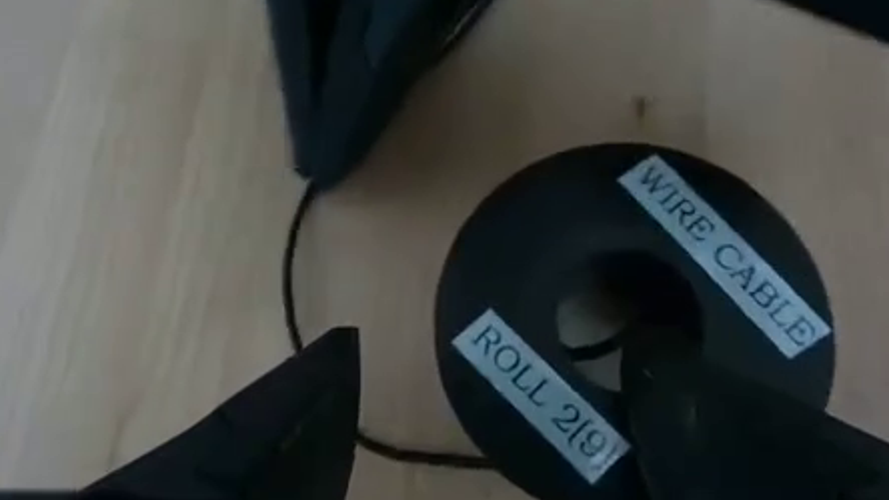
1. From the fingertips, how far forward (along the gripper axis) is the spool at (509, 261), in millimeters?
9
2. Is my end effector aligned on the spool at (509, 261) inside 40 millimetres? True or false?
True.
